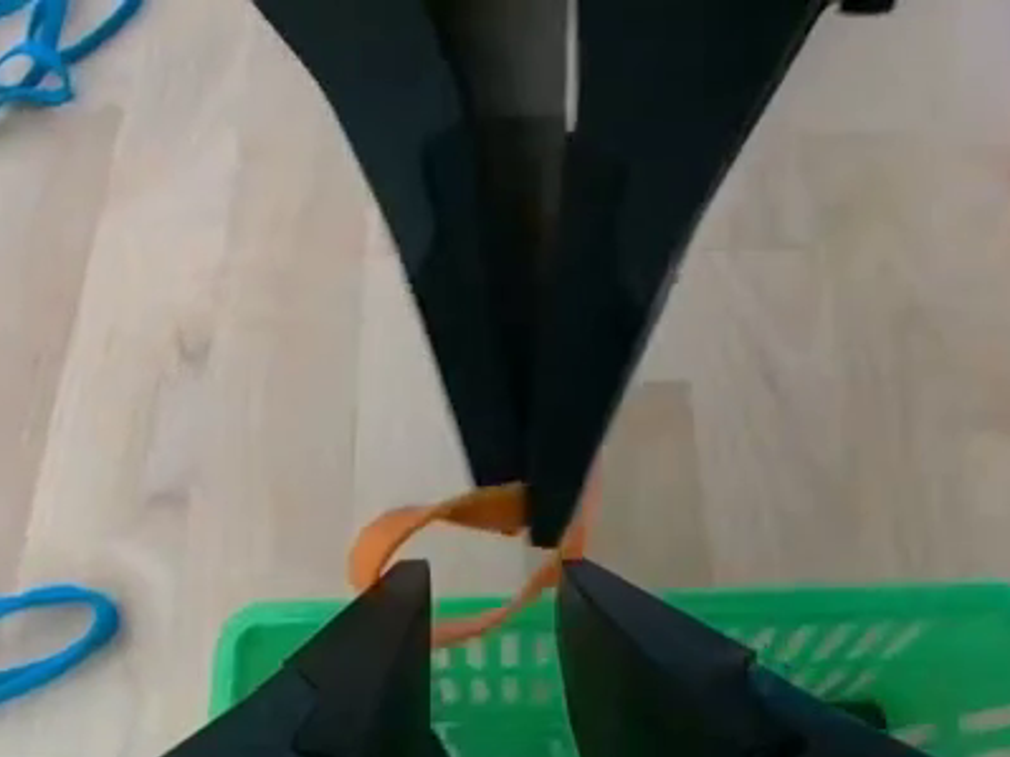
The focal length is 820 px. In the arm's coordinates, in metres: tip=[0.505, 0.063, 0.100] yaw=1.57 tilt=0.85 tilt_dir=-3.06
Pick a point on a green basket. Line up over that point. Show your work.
Green basket: pixel (953, 654)
Where the gripper would land: (512, 738)
Offset right in the image ≈ 0.086 m
Offset up in the image ≈ 0.007 m
Image right, in the arm's axes = (cos(yaw), sin(yaw)) = (cos(1.57), sin(1.57)) = (0.001, 1.000)
Image up, in the arm's axes = (-sin(yaw), cos(yaw)) = (-1.000, 0.001)
Move = offset right × image right + offset up × image up = 0.086 × (0.001, 1.000) + 0.007 × (-1.000, 0.001) = (-0.007, 0.086) m
New position = tip + move = (0.505, 0.063) + (-0.007, 0.086) = (0.498, 0.149) m
Length of the move = √((-0.007)² + 0.086²) = 0.086 m
Already lined up (within 0.02 m)? 0.086 ≥ 0.02, so no
